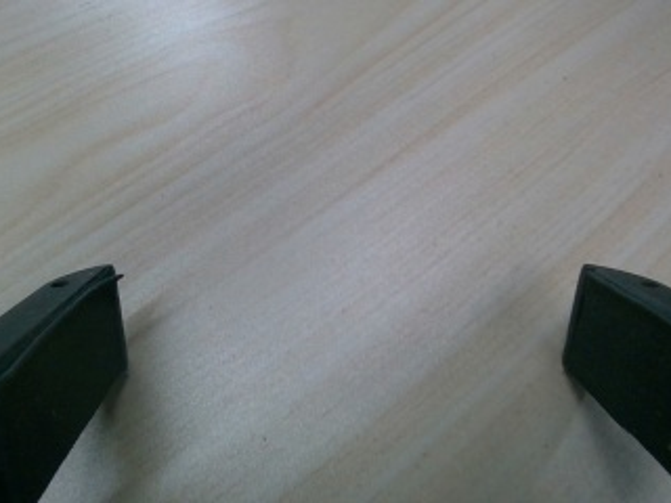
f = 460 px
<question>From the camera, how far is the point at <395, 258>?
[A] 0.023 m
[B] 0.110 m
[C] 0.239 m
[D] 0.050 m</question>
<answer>[B]</answer>
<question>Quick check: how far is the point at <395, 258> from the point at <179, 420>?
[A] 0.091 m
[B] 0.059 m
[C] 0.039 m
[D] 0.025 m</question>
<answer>[B]</answer>
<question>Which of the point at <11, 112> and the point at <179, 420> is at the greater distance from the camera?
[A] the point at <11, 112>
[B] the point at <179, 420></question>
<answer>[A]</answer>
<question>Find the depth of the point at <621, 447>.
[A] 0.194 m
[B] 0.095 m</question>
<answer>[B]</answer>
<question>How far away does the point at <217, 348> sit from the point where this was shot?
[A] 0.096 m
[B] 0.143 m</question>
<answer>[A]</answer>
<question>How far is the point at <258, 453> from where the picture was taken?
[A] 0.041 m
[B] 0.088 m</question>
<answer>[B]</answer>
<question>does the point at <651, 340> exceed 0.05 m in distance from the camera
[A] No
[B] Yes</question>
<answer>[B]</answer>
